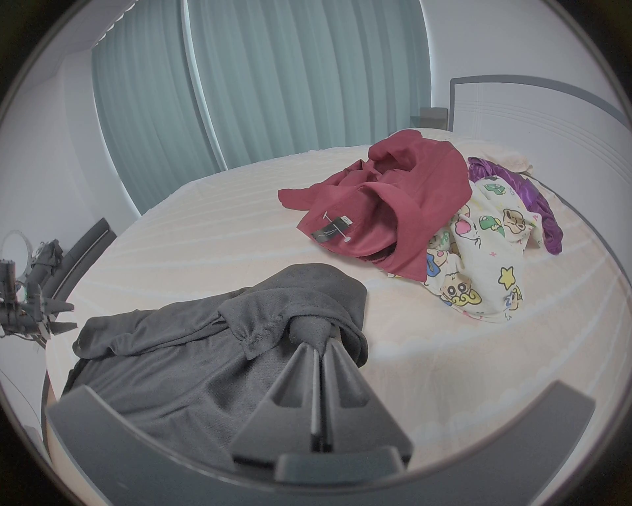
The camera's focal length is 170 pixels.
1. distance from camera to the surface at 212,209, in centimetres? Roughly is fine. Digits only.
48
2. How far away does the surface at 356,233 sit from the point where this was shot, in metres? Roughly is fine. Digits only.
0.16
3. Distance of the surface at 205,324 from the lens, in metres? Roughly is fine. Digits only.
0.15
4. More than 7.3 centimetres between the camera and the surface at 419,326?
Yes
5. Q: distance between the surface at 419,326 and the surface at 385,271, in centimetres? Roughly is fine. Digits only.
8
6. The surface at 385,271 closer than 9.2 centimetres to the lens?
No
